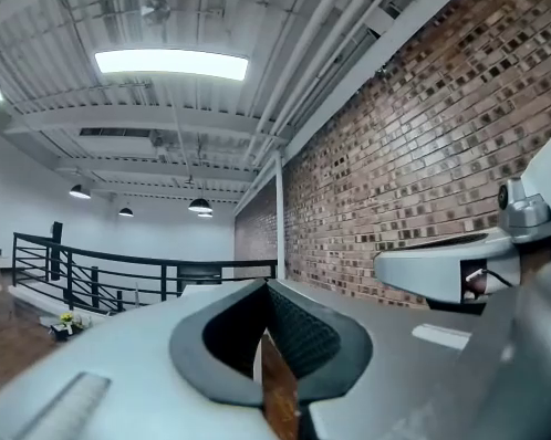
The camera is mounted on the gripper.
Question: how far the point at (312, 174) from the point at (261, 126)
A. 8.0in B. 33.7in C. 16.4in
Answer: B

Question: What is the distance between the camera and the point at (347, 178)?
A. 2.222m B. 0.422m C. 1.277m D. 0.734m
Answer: C

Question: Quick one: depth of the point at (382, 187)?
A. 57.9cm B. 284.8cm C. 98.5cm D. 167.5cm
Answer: C

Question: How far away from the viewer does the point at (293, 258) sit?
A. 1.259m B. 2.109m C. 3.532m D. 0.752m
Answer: B

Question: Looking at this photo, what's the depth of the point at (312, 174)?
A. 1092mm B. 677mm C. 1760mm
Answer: C

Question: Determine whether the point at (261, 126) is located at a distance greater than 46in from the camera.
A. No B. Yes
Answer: B

